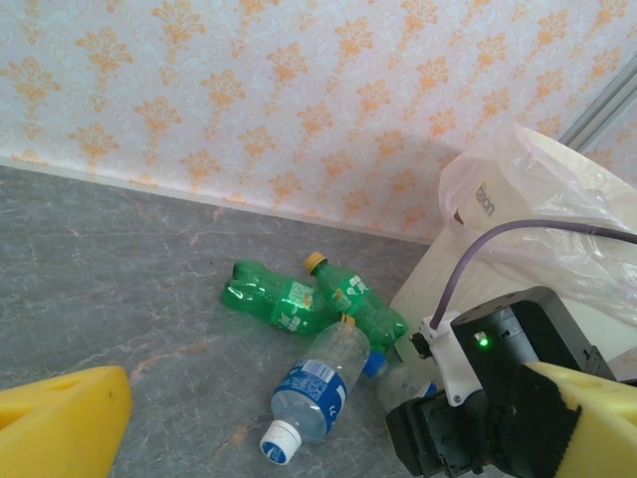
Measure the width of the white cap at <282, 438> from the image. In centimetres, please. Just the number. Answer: 3.0
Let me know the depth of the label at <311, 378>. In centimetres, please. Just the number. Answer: 37.0
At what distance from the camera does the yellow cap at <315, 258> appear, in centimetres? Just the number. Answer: 53.9
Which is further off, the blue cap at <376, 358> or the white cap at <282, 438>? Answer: blue cap
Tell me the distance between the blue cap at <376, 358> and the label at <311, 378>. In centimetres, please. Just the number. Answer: 11.6
